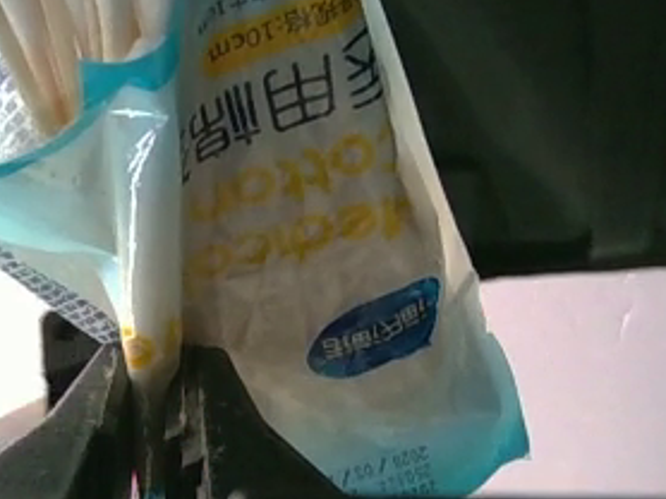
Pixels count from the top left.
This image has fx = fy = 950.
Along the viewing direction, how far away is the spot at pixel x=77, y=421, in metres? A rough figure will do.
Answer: 0.10 m
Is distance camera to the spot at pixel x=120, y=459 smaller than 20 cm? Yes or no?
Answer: yes
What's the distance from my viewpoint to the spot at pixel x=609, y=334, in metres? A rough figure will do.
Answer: 0.73 m
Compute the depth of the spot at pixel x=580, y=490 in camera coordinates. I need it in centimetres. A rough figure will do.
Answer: 75 cm
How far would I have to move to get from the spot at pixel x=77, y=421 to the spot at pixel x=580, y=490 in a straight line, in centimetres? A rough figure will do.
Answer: 70 cm
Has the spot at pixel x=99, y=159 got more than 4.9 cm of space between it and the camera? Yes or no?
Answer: yes
